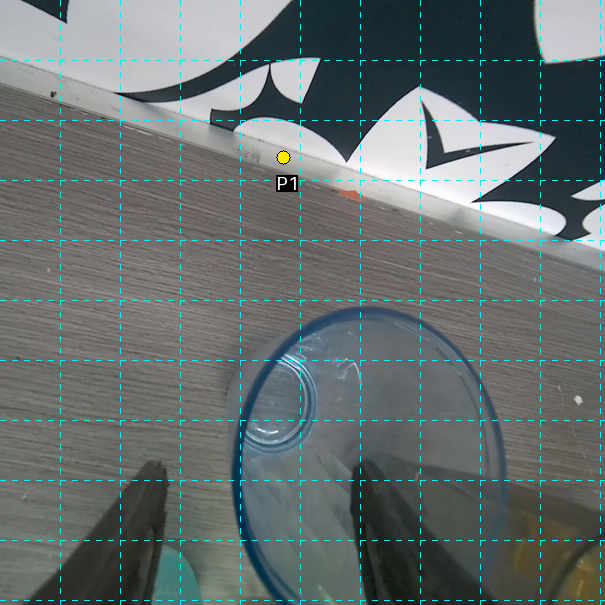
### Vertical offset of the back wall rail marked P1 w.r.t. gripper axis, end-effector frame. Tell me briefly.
Estimate: 54 mm up.

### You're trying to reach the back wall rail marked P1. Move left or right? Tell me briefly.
Confirmed: right.

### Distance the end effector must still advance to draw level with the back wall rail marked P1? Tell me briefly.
239 mm more.

